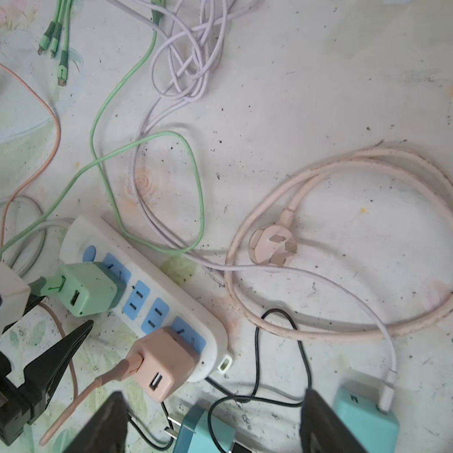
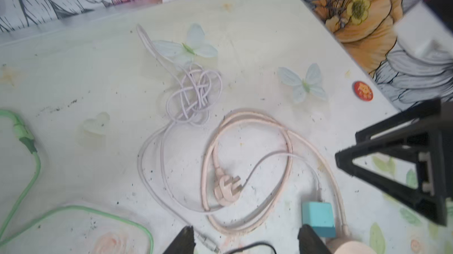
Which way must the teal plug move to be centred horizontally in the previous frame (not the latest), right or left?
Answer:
left
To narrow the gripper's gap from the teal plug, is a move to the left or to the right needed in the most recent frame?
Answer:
right
